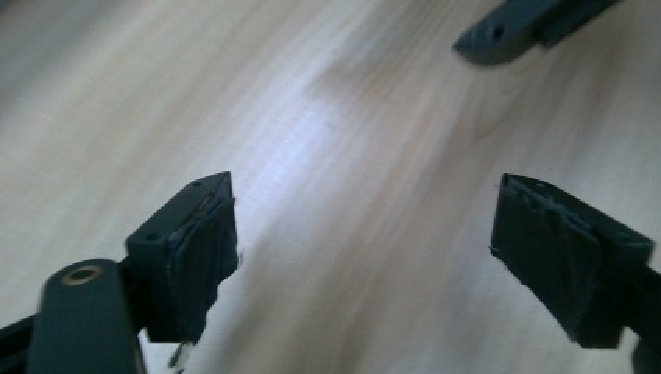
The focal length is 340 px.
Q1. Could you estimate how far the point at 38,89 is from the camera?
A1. approx. 14.9 cm

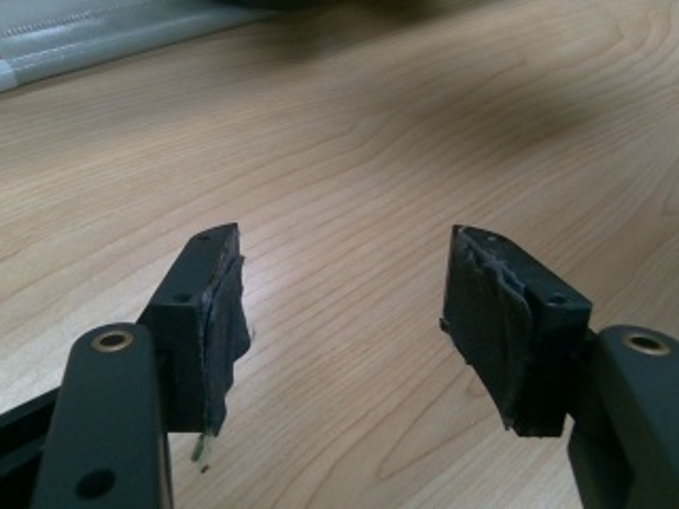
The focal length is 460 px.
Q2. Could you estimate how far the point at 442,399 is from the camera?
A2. approx. 17.6 cm

